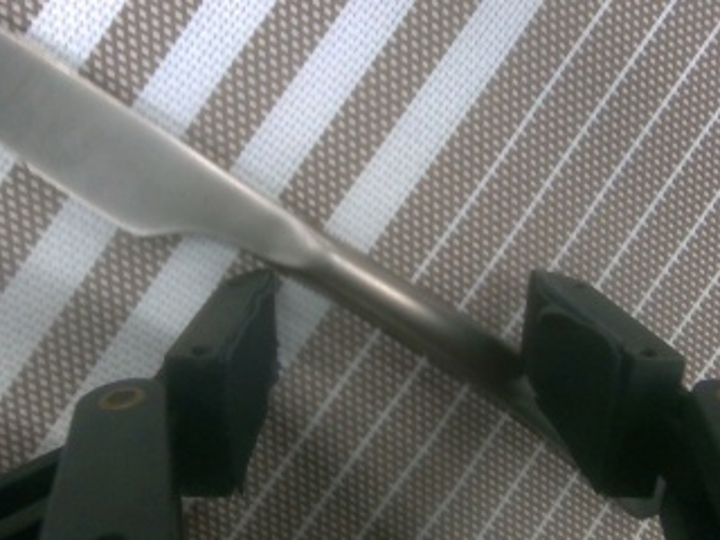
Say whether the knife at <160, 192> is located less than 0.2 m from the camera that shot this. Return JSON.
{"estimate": true}
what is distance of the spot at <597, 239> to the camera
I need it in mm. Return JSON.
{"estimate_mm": 123}
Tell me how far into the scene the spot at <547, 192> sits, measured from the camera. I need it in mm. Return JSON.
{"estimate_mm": 119}
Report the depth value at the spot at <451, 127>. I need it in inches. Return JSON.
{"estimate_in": 4.5}
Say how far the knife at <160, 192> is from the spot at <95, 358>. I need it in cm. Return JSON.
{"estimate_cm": 3.9}
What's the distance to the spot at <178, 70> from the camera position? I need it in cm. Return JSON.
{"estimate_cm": 10.2}
